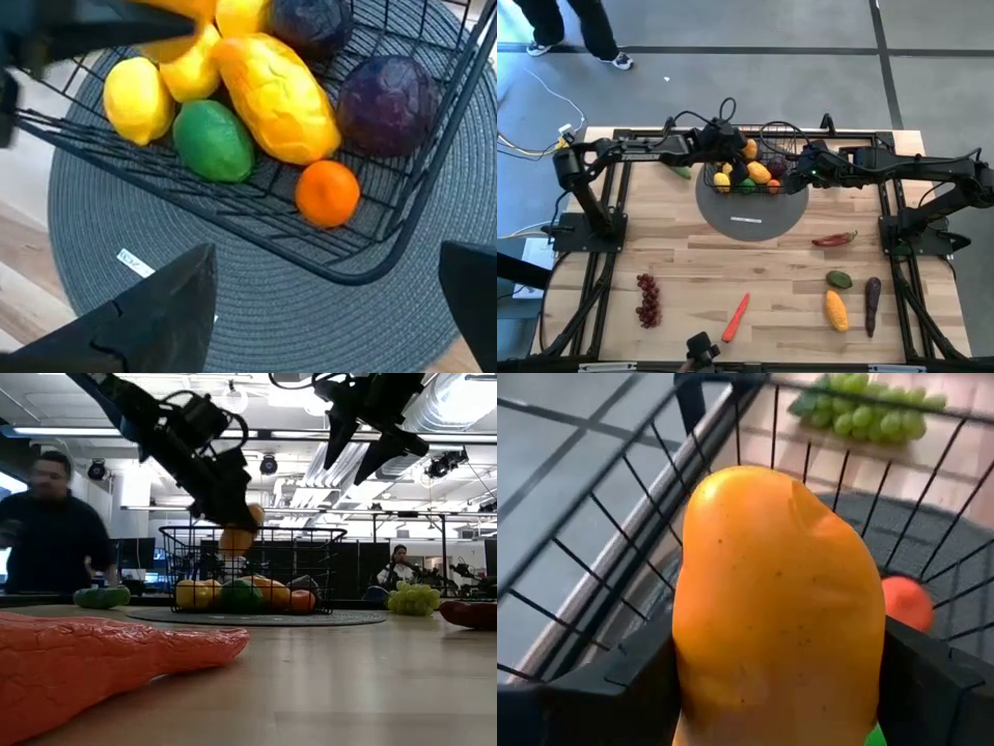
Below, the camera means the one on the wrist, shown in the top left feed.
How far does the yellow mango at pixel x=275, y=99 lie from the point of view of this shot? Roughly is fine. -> ~294 millimeters
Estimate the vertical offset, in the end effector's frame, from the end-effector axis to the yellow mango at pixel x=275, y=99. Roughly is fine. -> up by 5 millimeters
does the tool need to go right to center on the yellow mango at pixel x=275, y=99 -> no
